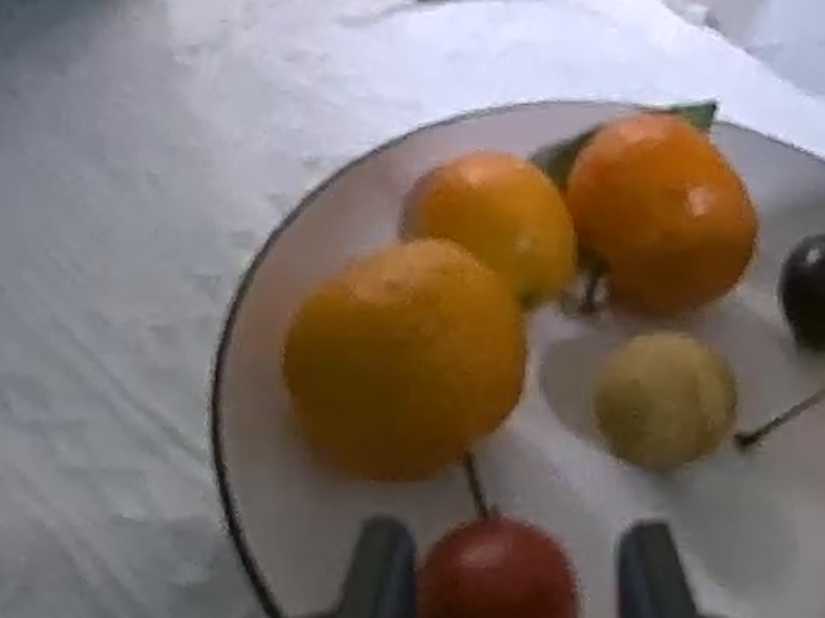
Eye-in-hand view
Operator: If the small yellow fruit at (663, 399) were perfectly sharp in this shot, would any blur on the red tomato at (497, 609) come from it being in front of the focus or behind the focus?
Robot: in front of the focus
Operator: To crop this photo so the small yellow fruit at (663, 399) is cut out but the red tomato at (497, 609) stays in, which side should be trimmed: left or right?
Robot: right
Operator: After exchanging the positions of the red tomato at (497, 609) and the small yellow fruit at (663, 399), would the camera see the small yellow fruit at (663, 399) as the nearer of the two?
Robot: yes
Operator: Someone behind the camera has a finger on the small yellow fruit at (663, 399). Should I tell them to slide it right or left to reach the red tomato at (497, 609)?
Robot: left
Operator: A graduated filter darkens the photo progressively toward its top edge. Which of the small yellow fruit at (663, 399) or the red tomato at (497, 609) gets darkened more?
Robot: the small yellow fruit
